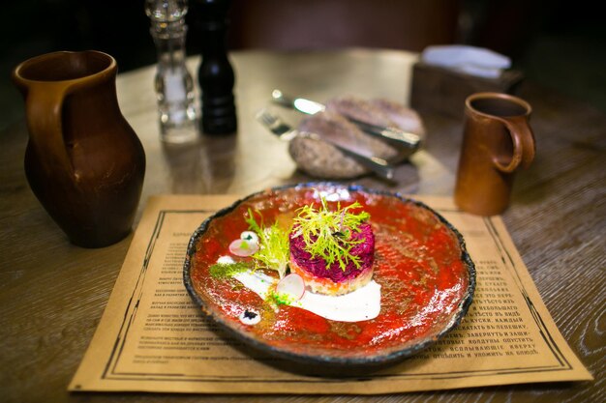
Estimate the small brown ceramic mug's real width, not how big it looks in the image.
Roughly 0.082 m.
how long the silver fork is?
It's about 0.198 m long.
Measure longest side of the silver knife at (x=366, y=127).
It measures roughly 0.198 m.
Find which of the silver knife at (x=366, y=127) and the paper placemat lies farther from the camera.
The silver knife sits farther back.
Which is the bigger of the two objects in reality, the small brown ceramic mug or the round red ceramic plate?
The round red ceramic plate is the larger one.
